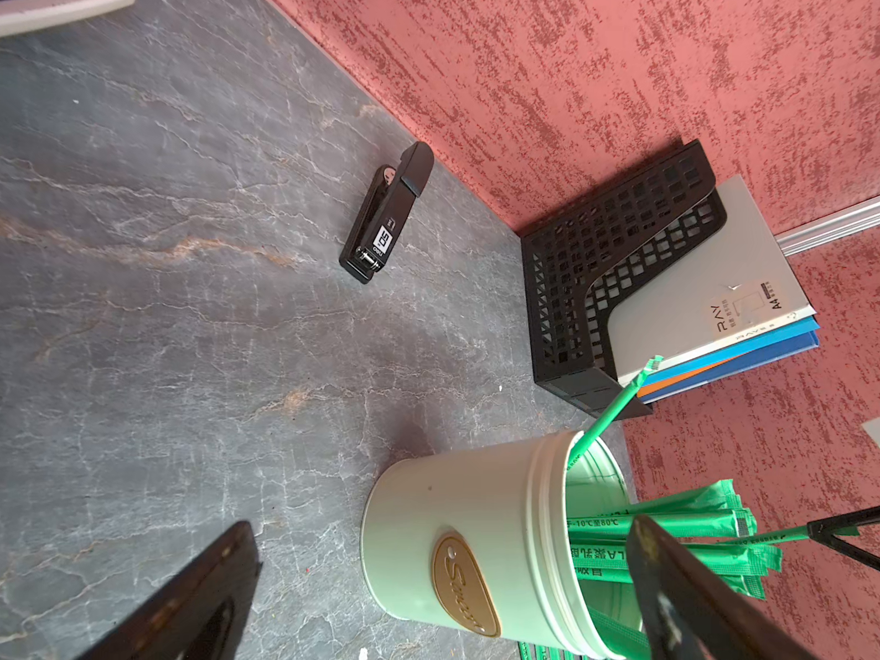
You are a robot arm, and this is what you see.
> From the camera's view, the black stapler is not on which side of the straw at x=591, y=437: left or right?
right
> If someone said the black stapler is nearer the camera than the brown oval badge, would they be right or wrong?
wrong
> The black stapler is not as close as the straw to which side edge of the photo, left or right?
right
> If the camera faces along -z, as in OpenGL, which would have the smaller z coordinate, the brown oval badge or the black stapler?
the black stapler
